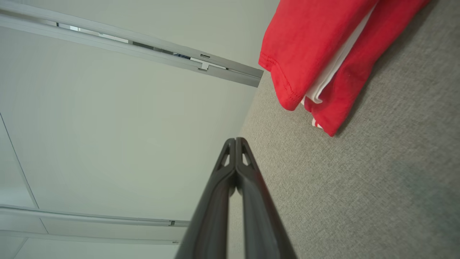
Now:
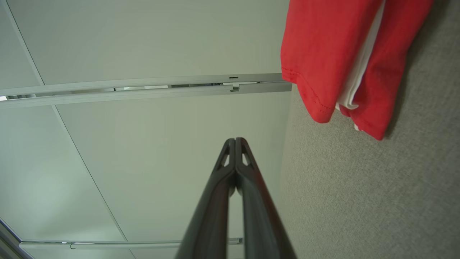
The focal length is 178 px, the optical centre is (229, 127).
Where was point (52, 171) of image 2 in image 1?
out of view
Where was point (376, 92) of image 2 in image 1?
[341, 92]
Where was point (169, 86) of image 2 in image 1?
[129, 42]
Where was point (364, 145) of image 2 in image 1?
[315, 140]
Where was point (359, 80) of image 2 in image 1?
[330, 76]
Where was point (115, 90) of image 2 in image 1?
[59, 26]
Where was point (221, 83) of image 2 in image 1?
[189, 57]
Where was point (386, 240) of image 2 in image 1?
[314, 225]
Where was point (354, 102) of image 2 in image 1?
[320, 97]
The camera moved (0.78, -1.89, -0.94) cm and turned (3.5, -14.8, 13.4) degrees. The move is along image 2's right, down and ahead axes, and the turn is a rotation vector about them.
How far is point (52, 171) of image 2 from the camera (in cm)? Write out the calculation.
Same point in image 1: out of view, so can't triangulate
Depth ≈ 80.8 cm
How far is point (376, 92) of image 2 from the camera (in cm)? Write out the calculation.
Same point in image 1: (341, 92)
Lens distortion: small
Corrected for the turn = (341, 92) rotated by (-3.5, 14.8, -13.4) degrees = (403, 60)
Shift in y = 60 − 92 = -32 px
Pixels from centre = 60 − 127 = -67 px
Depth = (focal length × move down − pixels from centre × move ahead) ÷ shift = (178 × (-1.89) − (-67) × (-0.94)) ÷ (-32) = (-336.42 − 62.98) ÷ (-32) = -399.4 ÷ (-32) = 12.5 cm
